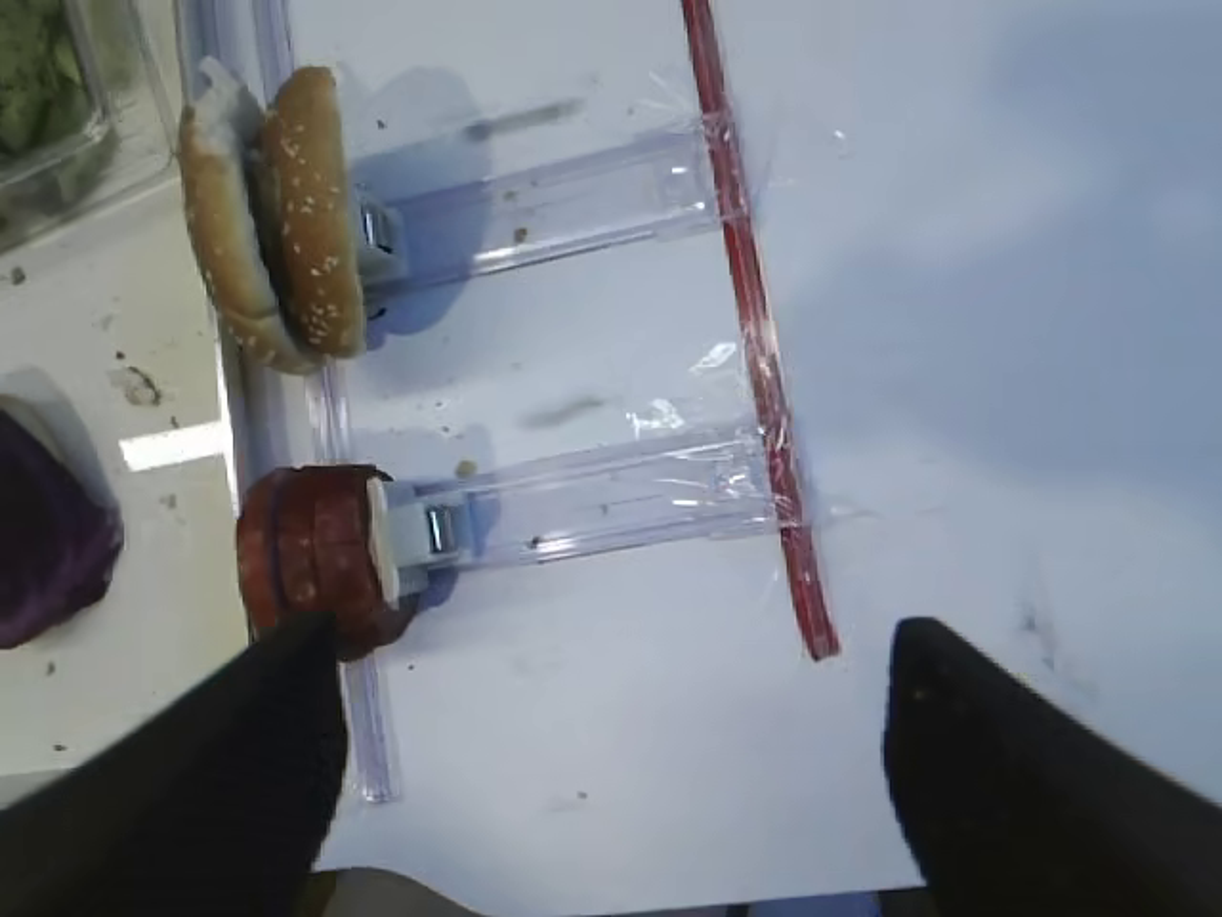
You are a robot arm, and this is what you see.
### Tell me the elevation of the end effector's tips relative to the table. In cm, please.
Approximately 21.1 centimetres

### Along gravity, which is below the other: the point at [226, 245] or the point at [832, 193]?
The point at [832, 193]

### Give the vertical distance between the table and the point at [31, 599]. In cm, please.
Approximately 2.1 centimetres

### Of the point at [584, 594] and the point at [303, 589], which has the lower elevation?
The point at [584, 594]

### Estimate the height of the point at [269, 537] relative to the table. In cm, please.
Approximately 6.1 centimetres

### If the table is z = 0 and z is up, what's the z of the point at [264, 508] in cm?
Approximately 5.8 centimetres

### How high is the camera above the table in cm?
Approximately 33.0 centimetres

